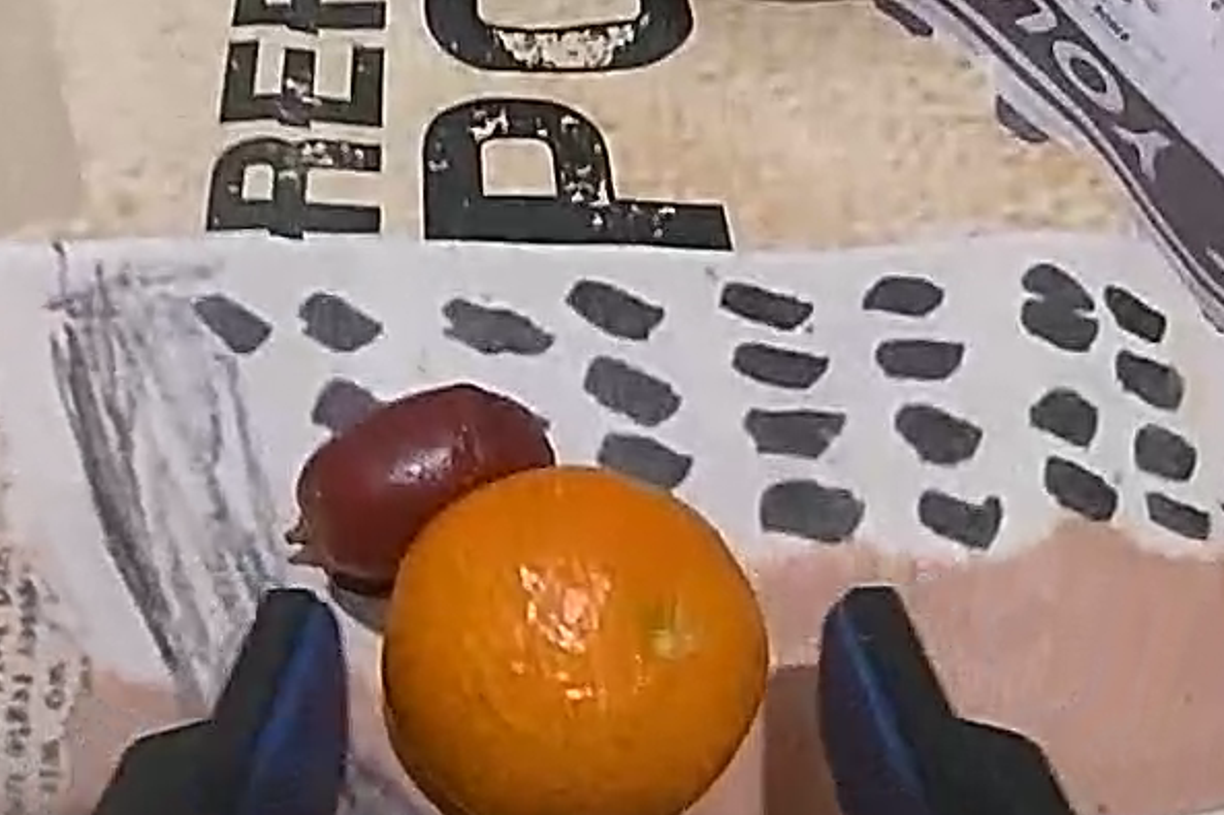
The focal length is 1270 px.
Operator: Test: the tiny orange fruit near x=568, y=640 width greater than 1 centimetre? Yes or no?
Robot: yes
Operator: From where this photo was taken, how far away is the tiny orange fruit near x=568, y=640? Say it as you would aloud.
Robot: eleven centimetres
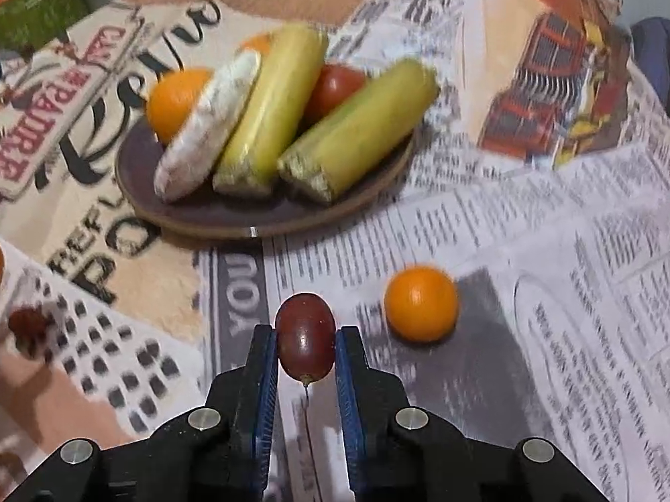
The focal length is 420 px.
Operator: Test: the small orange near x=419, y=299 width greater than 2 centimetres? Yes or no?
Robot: yes
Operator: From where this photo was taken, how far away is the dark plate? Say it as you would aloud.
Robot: twenty-two centimetres
